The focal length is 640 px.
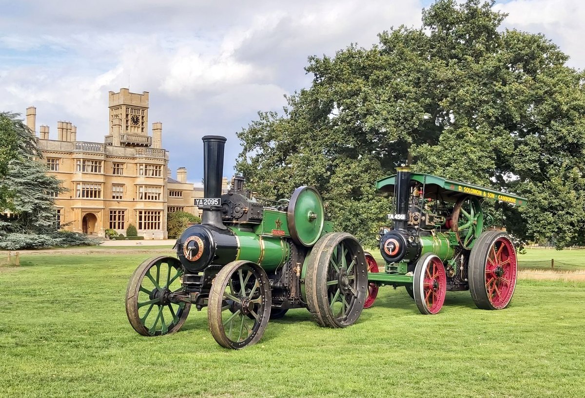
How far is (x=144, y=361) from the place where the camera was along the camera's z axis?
7.50m

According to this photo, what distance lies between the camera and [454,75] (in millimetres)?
22000

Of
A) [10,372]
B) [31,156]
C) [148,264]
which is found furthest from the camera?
[31,156]

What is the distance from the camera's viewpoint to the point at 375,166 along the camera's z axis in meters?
23.5

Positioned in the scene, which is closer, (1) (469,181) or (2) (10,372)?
(2) (10,372)

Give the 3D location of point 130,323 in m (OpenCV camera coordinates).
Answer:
(-2.27, 1.75, 8.98)

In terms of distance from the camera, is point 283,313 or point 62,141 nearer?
point 283,313

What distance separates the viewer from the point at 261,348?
27.5 ft

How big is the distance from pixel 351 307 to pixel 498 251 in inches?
166

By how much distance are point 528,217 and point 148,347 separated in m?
16.2

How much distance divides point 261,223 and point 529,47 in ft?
55.2

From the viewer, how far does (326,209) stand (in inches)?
920

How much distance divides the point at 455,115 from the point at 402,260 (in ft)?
38.5

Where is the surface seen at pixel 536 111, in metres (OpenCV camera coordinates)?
(8.10, -2.92, 21.30)

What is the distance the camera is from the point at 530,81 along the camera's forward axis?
21.5 meters

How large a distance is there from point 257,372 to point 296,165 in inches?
668

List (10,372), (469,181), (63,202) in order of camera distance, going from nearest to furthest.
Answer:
(10,372) → (469,181) → (63,202)

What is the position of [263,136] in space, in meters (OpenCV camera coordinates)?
(-1.19, -2.55, 25.92)

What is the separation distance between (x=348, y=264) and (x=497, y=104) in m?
13.0

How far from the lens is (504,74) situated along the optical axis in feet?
71.3

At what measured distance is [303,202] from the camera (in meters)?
10.3

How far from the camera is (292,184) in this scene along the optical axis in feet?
77.3

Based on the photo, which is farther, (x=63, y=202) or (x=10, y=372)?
(x=63, y=202)
